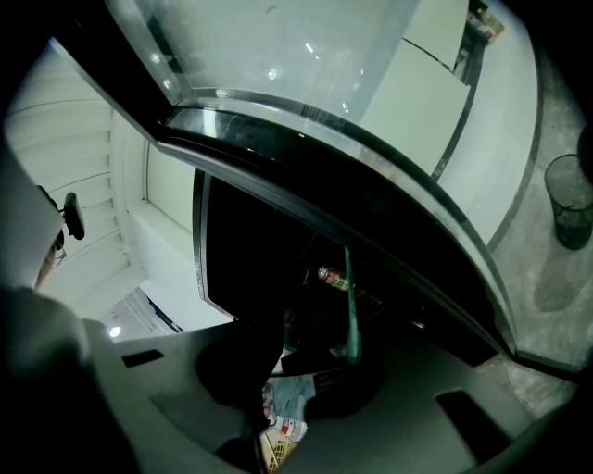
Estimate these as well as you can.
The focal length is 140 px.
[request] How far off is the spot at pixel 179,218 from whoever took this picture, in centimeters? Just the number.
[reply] 107.3
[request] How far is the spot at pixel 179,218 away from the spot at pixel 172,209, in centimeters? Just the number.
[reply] 12.0
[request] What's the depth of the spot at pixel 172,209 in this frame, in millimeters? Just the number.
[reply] 1059
